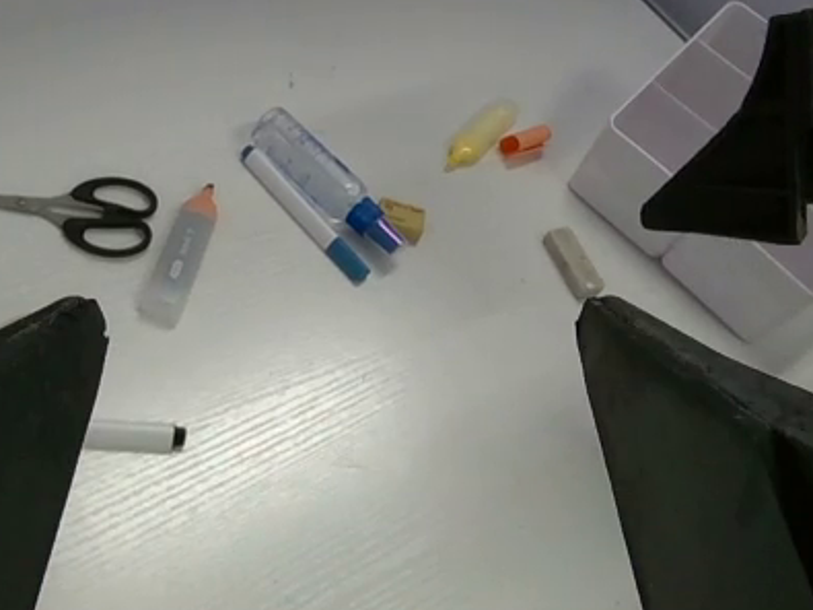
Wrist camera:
the marker at (x=289, y=196) forward distance from tips along the tool axis - 10.5 inches
the bottle at (x=293, y=149) distance from fingertips - 15.6 inches
range to the scissors from gripper tips - 14.6 inches
sideways alignment to the marker at (x=289, y=196) - 1.8 inches left
